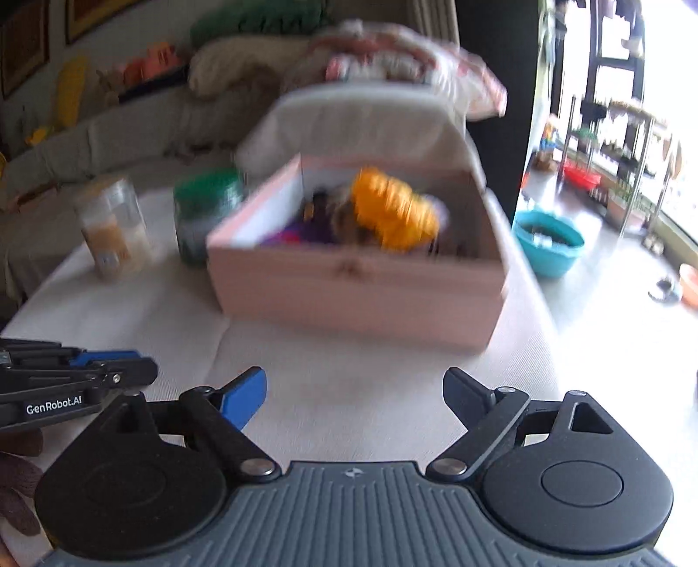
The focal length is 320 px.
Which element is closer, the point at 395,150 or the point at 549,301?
the point at 395,150

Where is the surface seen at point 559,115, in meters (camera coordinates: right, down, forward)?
(2.015, -1.746, 2.359)

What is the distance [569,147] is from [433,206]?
3.112m

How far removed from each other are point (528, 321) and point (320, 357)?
0.165 metres

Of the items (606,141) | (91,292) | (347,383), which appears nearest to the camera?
(347,383)

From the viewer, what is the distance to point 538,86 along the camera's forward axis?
0.789 metres

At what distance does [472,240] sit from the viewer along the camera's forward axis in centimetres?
27.6

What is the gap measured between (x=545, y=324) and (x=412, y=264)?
13.9cm

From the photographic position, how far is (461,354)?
0.698 feet

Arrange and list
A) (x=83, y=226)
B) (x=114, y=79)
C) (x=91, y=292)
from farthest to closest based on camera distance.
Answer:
(x=114, y=79)
(x=91, y=292)
(x=83, y=226)

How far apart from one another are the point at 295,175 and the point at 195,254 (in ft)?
0.478

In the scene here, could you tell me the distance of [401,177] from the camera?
0.340 m

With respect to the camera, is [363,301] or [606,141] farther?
[606,141]

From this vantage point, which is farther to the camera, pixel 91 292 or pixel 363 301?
pixel 91 292

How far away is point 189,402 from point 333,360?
138mm

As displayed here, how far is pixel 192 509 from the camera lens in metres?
0.041

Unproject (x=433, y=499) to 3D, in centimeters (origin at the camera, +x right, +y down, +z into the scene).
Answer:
(1.4, 3.6, 4.7)

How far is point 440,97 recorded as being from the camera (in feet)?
1.315

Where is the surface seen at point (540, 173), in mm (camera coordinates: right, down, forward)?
(1541, -991, 2231)

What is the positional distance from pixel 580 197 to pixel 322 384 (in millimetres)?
2504

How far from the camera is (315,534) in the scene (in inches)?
1.57

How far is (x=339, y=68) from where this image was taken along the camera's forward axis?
0.479 meters

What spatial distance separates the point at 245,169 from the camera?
0.426 meters
